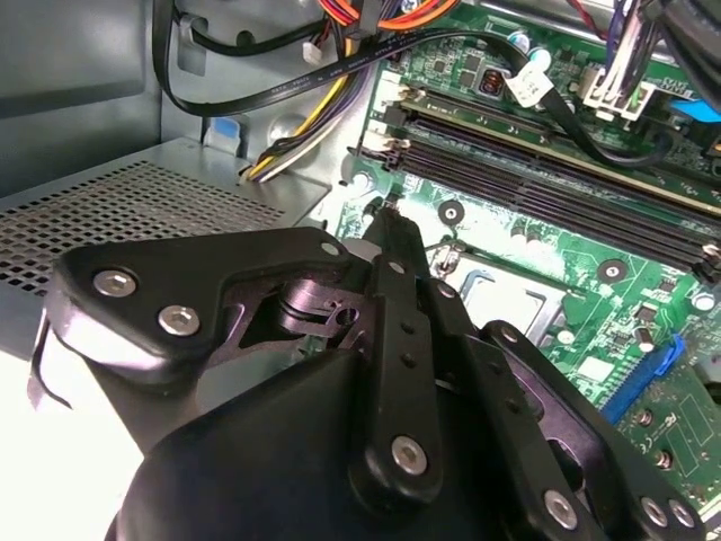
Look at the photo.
Find the depth of pixel x=407, y=78. Measure in cm. about 18.2 cm
Between pixel x=526, y=307 and pixel x=557, y=37, how far is it in cm? about 11.3 cm
Does the camera see pixel x=318, y=411 from a shorter distance than pixel x=472, y=18? yes
